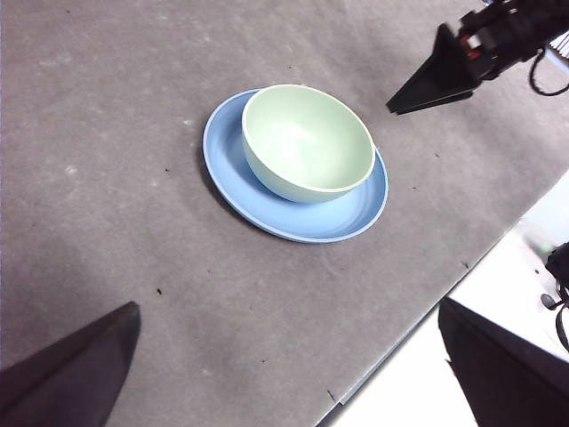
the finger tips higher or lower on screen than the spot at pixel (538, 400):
higher
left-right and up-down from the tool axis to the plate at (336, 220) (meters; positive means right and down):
0.045, 0.078
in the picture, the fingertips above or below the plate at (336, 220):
below
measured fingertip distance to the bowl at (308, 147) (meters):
0.354
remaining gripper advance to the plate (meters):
0.277
